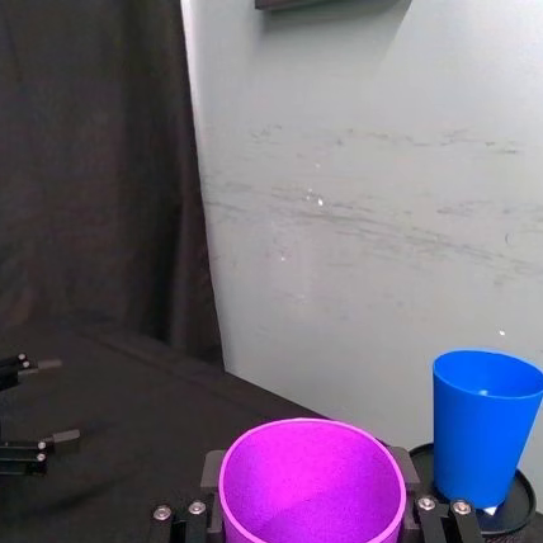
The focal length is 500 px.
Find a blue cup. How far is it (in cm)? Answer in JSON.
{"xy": [486, 425], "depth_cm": 27.3}
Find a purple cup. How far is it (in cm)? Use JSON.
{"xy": [310, 501], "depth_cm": 16.9}
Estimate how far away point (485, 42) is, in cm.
59.8
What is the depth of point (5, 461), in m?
0.347
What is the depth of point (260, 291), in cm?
99.8
